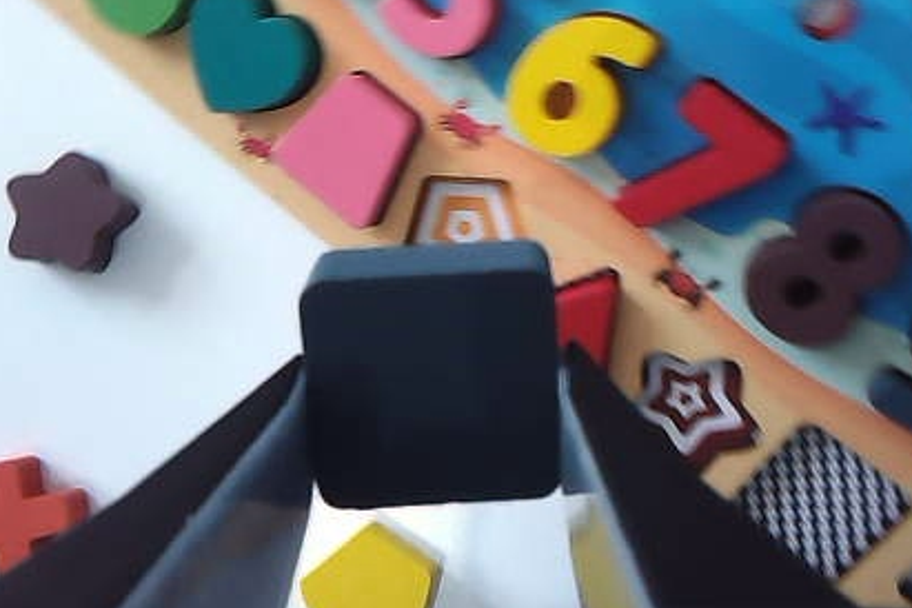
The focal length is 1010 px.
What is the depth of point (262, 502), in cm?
9.8
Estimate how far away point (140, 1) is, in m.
0.271
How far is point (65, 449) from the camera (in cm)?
28.3
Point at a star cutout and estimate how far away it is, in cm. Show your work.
Pixel: (72, 216)
Edges: (9, 197), (129, 222)
Span in pixels = sqrt((129 - 9)**2 + (222 - 197)**2) = 123 px
True span ~ 3.3 cm
Distance from the camera = focal length * true span / span in pixels = 1010 * 3.3 / 123 = 27.1 cm
